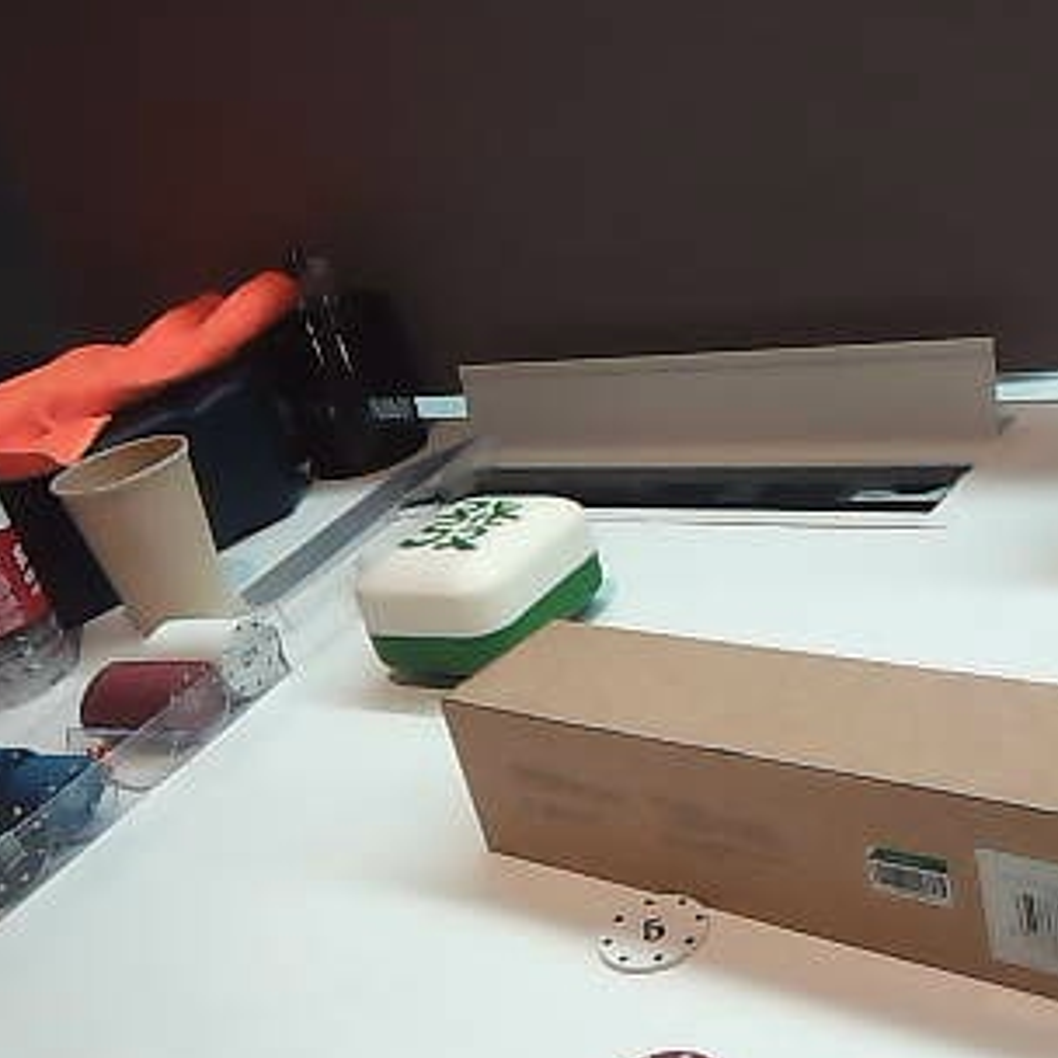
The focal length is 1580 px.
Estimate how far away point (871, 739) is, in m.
0.481
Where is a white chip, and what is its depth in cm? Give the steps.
Location: (652, 930)
Opposite edges: (603, 932), (708, 932)
Apparent size = 708 - 603 = 105 px
True size ~ 3.7 cm
Distance = focal length * true size / apparent size = 1580 * 3.7 / 105 = 55.7 cm
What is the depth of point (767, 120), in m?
0.849
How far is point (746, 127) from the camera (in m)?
0.857
